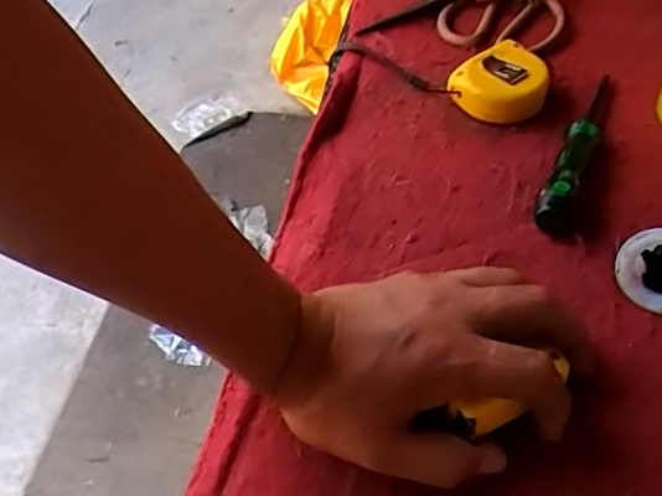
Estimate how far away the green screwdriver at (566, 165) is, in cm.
50.5
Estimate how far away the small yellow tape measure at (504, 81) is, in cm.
55.0
